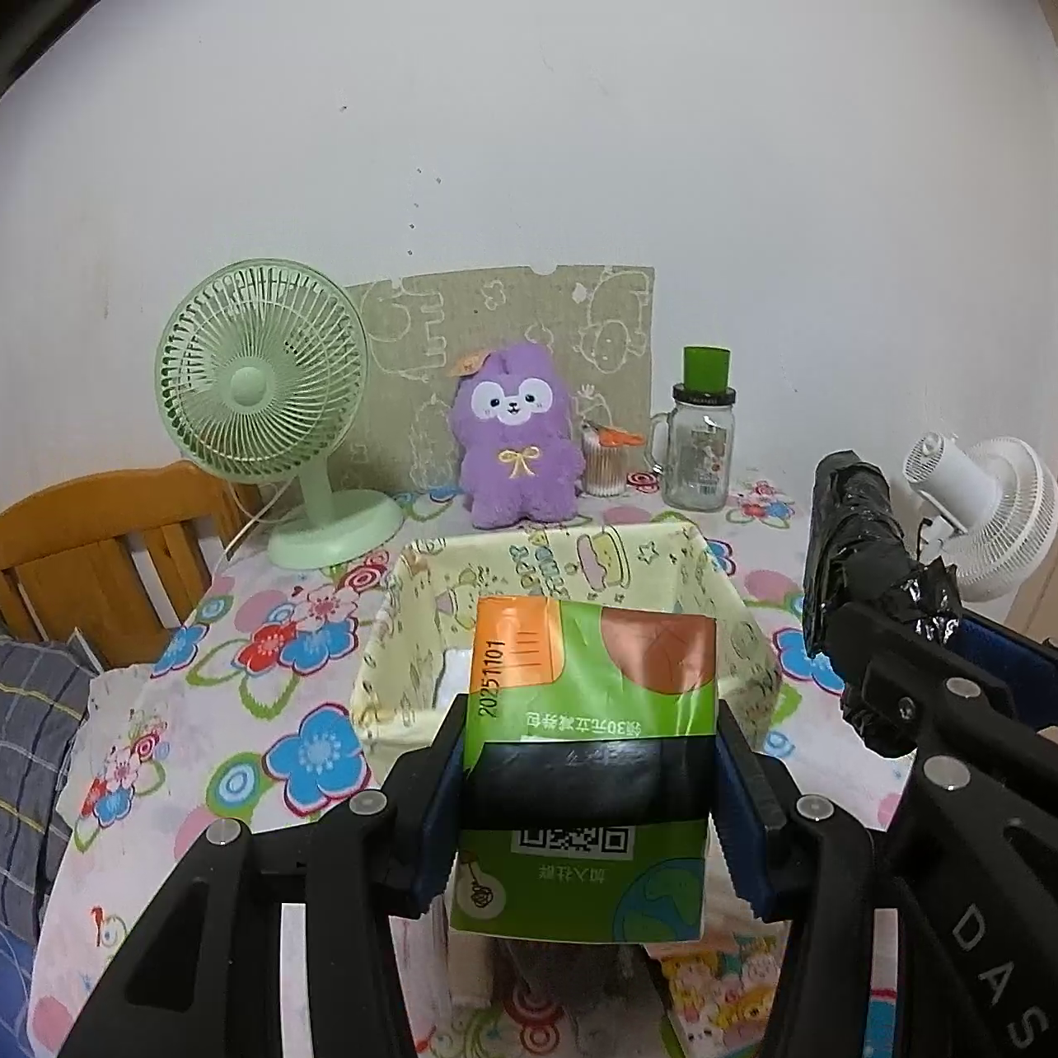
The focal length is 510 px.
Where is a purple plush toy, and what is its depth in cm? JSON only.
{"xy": [524, 462], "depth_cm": 52.9}
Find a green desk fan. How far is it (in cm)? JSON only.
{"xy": [263, 355], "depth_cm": 33.5}
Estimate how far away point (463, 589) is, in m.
0.34
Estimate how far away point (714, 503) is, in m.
0.58
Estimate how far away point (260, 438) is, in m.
0.38
